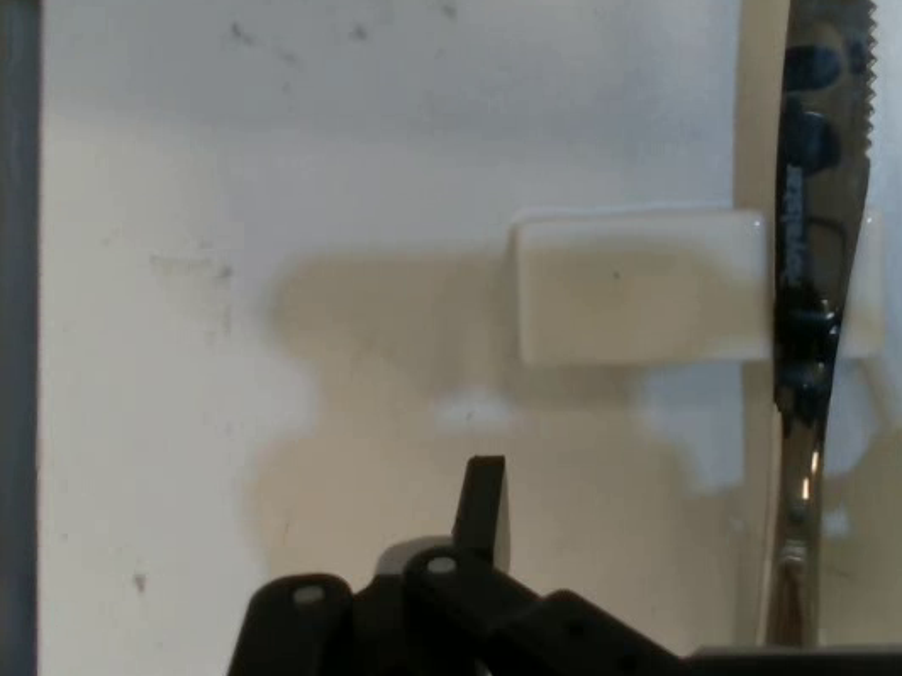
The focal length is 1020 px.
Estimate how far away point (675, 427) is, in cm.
22.9
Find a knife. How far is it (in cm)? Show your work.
Location: (823, 166)
Endpoints: (774, 268), (851, 272)
Size in the image = √((851 - 774)² + (272 - 268)²) = 77 px
Real size ≈ 1.5 cm
Depth = focal length · real size / size in the image = 1020 · 1.5 / 77 = 19.9 cm
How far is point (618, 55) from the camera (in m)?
0.224
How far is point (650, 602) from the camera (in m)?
0.233
